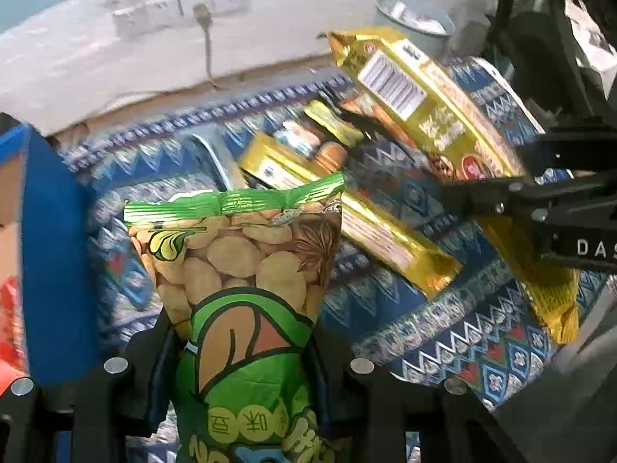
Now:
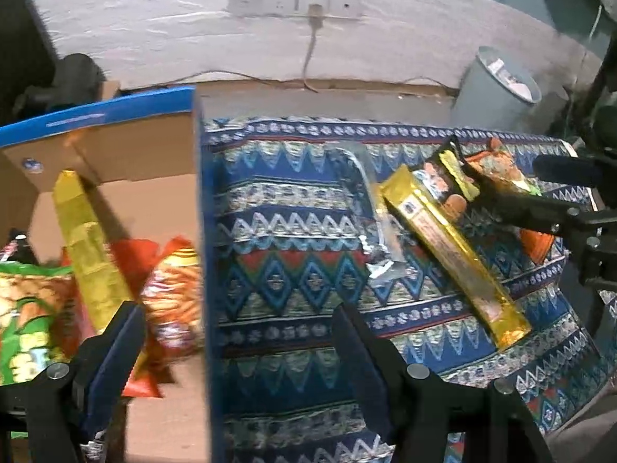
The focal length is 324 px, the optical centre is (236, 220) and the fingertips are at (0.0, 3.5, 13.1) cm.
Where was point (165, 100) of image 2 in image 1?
[8, 146]
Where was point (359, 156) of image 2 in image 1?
[211, 137]
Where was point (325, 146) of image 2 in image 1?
[179, 138]
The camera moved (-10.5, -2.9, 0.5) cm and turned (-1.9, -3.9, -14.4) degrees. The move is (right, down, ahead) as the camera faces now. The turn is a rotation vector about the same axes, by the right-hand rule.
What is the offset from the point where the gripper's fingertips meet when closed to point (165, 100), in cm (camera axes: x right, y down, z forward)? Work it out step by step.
Same point in image 1: (8, 146)
Lens distortion: too large to triangulate
Depth ~ 23.9 cm
Right of the camera ~ -5.6 cm
Down from the camera ~ -9.5 cm
From the fingertips = (right, down, depth) - fingertips = (-5.6, -9.5, 23.9) - (0.0, 3.5, 13.1) = (-5.6, -13.0, 10.8) cm
Is that point where the fingertips would close? no
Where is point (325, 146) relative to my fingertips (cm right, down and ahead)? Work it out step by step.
Same point in image 1: (179, 138)
Lens distortion: small
Corrected for the turn = (179, 138) rotated by (1.9, 3.9, 14.4) degrees = (224, 118)
Shift in x = 224 - 325 = -101 px
Pixels from centre = 224 - 236 = -12 px
Depth = (focal length * move right - pixels from centre * move ahead) / shift = (324 * (-10.5) - (-12) * 0.5) / (-101) = (-3402 - (-6)) / (-101) = -3396 / (-101) = 33.6 cm
Right of the camera ~ 9.7 cm
Down from the camera ~ -8.0 cm
From the fingertips = (right, down, depth) - fingertips = (9.7, -8.0, 33.6) - (0.0, 3.5, 13.1) = (9.7, -11.5, 20.5) cm
Is that point where the fingertips would close? no
